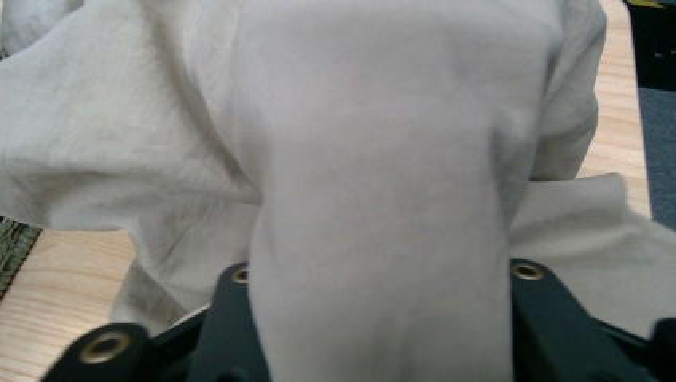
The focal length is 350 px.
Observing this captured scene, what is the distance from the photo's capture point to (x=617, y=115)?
20.1 centimetres

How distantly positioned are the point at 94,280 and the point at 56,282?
0.02 metres

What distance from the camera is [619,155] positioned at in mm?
191

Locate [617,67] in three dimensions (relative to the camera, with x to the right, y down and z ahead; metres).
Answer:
(0.175, -0.077, 0.213)

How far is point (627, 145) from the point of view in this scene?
19.3 centimetres

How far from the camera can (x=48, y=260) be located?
182mm

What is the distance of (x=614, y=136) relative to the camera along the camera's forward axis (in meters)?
0.20

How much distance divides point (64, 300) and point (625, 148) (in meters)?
0.31

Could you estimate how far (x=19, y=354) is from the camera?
165mm

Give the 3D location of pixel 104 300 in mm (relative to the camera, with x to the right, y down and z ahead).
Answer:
(-118, 55, 174)

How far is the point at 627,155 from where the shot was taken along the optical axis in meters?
0.19

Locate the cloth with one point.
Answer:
[383, 120]

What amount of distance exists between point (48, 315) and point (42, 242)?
40 mm

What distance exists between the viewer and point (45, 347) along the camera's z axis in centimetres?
16.6
